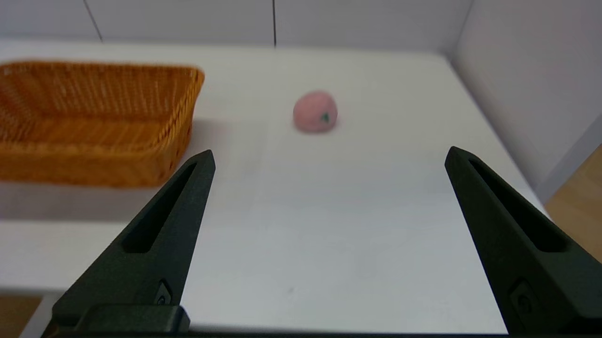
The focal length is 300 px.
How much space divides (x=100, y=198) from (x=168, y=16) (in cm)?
44.9

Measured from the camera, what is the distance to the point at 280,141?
1.344ft

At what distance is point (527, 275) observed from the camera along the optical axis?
7.5 cm

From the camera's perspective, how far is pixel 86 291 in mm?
66

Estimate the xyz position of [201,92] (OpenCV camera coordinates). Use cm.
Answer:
(-16.7, -13.2, 50.6)

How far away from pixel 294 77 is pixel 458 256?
396 millimetres

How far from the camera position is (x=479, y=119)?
45.5 cm

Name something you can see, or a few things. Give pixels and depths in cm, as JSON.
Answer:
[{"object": "basket", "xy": [94, 122], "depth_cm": 43.6}, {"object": "peach", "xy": [315, 111], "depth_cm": 40.2}]

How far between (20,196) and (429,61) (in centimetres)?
67.4

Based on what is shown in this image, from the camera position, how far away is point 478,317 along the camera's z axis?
0.243 m

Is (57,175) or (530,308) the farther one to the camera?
(57,175)

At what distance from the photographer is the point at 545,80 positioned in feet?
1.231

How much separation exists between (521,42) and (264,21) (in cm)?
44.3

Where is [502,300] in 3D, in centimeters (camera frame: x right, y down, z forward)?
(5.7, 3.7, 8.6)

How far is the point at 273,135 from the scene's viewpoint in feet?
1.372

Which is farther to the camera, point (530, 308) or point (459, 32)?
point (459, 32)

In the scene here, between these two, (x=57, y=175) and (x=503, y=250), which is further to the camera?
(x=57, y=175)

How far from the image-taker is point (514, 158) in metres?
0.424
